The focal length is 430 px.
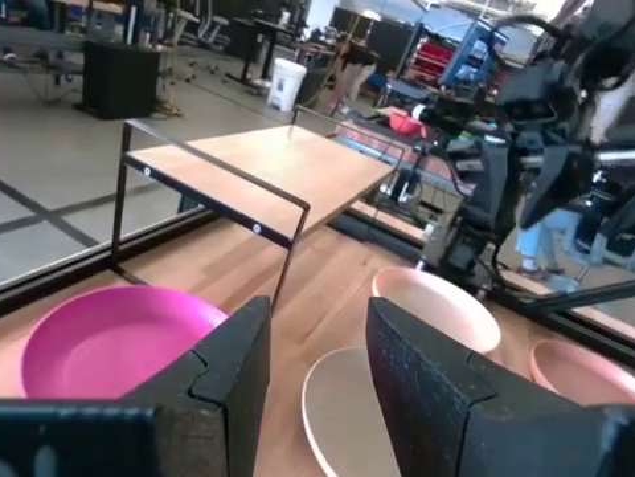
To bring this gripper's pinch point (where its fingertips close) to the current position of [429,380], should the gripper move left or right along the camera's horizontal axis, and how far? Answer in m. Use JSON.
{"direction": "right", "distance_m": 0.017}

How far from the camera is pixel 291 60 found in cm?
456.7

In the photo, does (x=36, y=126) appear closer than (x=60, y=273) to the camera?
No

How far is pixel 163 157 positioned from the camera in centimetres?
43.7

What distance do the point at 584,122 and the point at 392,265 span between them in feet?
1.27

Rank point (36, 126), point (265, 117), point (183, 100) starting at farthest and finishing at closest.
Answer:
point (265, 117) → point (183, 100) → point (36, 126)

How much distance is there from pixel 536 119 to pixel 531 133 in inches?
0.53

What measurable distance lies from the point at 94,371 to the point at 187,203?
1.383 feet

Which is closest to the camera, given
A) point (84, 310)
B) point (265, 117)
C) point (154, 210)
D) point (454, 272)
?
point (84, 310)

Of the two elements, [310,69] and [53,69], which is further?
[310,69]

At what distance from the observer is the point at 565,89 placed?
39.2 centimetres

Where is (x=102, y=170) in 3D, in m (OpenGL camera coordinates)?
(-1.385, 0.439, -2.658)

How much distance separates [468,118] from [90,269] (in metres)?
1.66

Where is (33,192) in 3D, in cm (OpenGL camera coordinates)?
(-150.4, 24.2, -215.3)

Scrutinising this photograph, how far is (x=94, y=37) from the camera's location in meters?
3.51

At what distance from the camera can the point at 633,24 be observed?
0.38m

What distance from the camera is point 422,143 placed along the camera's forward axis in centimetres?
186.3

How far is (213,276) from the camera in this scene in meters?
0.54

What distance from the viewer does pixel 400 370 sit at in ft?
0.28

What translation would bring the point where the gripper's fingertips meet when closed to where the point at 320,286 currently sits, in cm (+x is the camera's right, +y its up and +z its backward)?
(0.2, -4.8, -49.6)

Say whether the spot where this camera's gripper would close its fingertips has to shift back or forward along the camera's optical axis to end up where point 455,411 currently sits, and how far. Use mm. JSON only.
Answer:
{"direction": "back", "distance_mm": 45}

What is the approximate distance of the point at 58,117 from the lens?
319.5cm

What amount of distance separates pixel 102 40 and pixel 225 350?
13.469 ft

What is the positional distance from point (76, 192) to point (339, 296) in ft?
7.27

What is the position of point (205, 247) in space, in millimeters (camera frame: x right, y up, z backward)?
(-159, -12, -595)

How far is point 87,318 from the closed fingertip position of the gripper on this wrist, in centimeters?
35.6
